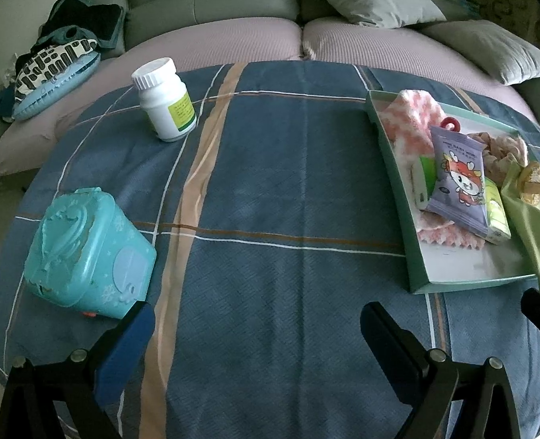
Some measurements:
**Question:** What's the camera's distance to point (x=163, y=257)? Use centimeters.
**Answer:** 18.6 cm

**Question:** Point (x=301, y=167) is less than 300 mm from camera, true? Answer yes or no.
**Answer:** yes

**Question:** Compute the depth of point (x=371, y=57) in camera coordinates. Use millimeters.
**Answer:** 392 mm

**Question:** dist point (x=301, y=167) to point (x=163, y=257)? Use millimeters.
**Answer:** 146 mm

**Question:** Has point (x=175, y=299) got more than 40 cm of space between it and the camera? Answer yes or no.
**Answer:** no

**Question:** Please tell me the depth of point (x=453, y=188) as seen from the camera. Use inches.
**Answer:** 5.8 in

